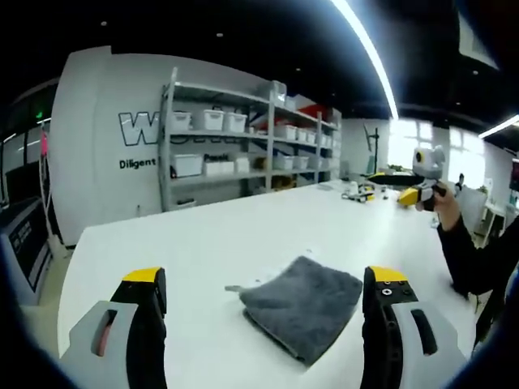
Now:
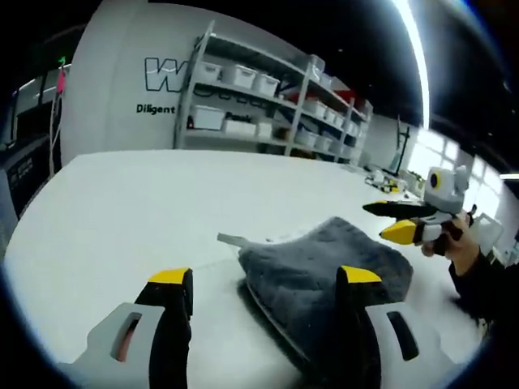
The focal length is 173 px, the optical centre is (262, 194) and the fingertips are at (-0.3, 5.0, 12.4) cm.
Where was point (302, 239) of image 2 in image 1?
[278, 277]
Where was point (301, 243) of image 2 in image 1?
[276, 280]
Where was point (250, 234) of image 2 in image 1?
[244, 279]
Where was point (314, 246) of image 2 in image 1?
[284, 281]
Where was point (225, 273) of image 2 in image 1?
[230, 310]
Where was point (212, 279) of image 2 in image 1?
[218, 317]
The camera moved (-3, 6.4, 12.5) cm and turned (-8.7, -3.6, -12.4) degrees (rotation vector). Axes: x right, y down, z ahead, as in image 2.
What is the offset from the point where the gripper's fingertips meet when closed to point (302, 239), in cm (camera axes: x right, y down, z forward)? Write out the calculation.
Same point in image 1: (278, 277)
Lens distortion: too large to triangulate
Depth by eye: about 20.3 cm
Right of the camera: about 4.9 cm
Down from the camera: about 5.6 cm
Offset = (right, down, depth) - fingertips = (4.9, 5.6, 20.3) - (-0.3, 5.0, 12.4) = (5.2, 0.6, 7.9) cm
Between the fingers? no
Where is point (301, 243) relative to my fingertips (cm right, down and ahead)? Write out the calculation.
Same point in image 1: (276, 280)
Lens distortion: too large to triangulate
Depth by eye: about 19.0 cm
Right of the camera: about 4.5 cm
Down from the camera: about 5.7 cm
Offset = (right, down, depth) - fingertips = (4.5, 5.7, 19.0) - (-0.3, 5.0, 12.4) = (4.8, 0.7, 6.6) cm
Between the fingers? no
